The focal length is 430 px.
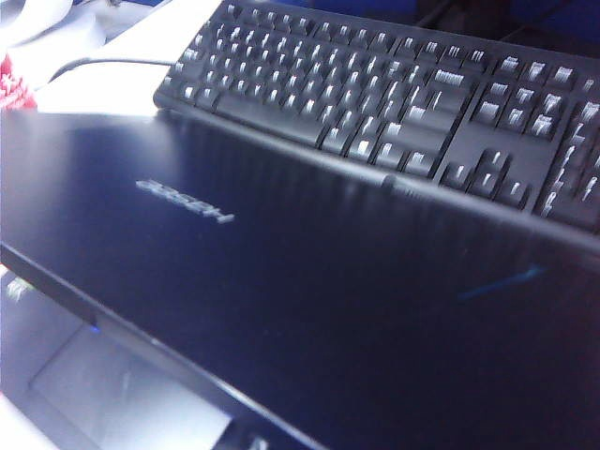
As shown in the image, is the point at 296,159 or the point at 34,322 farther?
the point at 296,159

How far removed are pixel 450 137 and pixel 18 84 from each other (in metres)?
0.389

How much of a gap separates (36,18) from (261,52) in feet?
1.069

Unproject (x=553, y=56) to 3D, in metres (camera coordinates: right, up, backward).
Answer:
(0.189, 0.127, -0.326)

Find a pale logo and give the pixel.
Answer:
(185,199)

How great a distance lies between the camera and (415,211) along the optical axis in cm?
27.6

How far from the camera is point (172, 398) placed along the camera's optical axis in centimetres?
23.8

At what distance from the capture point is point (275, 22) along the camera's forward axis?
16.49 inches

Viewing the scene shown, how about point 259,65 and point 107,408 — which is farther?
point 259,65

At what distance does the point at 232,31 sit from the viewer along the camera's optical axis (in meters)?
0.430

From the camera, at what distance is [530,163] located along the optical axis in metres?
0.297

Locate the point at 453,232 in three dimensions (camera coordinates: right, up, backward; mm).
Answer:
(88, -5, -255)

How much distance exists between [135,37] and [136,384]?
447mm

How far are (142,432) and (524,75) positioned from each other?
351 millimetres

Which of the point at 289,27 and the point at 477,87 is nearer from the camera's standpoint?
the point at 477,87

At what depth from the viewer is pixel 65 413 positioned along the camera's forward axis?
0.242m

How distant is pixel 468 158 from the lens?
0.310 m

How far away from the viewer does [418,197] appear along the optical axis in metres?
0.304
